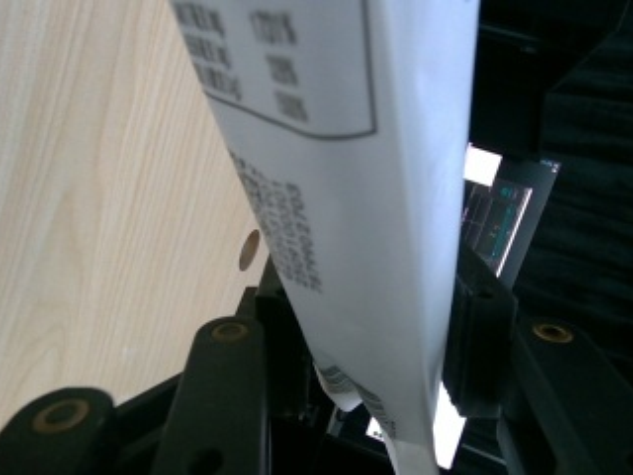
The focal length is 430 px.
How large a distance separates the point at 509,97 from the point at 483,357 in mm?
1913

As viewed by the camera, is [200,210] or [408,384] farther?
[200,210]

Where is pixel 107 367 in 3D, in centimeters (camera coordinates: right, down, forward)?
(-14.2, 8.8, 29.6)

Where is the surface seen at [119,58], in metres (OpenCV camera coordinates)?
(-0.098, -0.090, 0.217)

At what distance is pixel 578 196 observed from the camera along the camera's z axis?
74.56 inches

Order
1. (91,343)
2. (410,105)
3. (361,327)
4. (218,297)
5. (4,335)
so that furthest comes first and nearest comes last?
(218,297) > (91,343) > (4,335) > (361,327) > (410,105)

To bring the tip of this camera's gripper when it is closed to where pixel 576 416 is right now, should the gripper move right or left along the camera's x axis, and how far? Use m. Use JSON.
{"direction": "right", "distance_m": 0.020}

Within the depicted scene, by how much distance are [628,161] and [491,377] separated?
7.368ft

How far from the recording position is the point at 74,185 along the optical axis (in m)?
0.217

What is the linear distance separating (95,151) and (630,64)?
230.0cm

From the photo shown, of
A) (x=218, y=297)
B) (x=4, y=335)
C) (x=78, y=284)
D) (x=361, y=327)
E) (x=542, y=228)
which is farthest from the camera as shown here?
(x=542, y=228)

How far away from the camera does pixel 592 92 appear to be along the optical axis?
1.856m

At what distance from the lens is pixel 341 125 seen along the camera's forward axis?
0.144ft

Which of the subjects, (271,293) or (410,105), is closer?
(410,105)

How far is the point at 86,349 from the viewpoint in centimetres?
26.9

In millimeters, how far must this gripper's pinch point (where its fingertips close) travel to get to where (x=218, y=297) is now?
356

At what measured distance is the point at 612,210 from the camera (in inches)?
73.72

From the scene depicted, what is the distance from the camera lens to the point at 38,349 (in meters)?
0.231

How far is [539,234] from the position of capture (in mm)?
1948

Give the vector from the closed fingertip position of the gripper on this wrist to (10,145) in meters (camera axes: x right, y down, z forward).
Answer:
(-0.137, -0.044, 0.067)

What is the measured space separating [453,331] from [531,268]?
2128 millimetres

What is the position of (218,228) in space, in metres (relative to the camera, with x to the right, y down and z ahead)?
(-0.088, -0.008, 0.391)

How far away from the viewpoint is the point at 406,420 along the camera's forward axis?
0.256 ft

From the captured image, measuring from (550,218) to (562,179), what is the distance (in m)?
0.185

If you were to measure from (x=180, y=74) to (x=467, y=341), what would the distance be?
0.820 feet

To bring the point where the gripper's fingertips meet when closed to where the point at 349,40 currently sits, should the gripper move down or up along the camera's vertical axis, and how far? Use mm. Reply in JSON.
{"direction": "up", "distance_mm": 24}

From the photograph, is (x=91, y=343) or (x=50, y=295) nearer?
(x=50, y=295)
